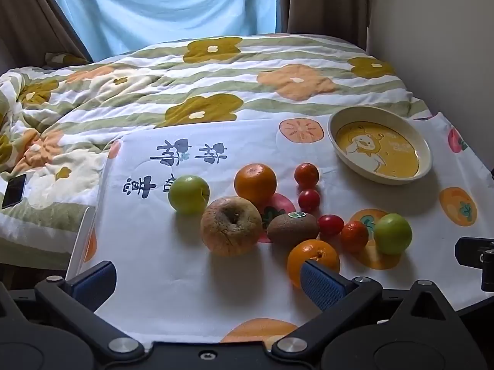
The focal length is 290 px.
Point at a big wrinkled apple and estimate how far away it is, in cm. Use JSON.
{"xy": [231, 226], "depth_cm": 31.3}
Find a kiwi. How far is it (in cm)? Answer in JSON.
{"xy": [292, 226], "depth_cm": 32.7}
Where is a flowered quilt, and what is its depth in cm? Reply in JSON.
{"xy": [136, 86], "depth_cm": 106.1}
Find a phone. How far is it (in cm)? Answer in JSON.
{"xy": [14, 190], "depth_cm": 76.1}
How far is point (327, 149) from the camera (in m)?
0.455
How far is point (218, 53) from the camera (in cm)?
117.1
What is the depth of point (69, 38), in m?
1.386
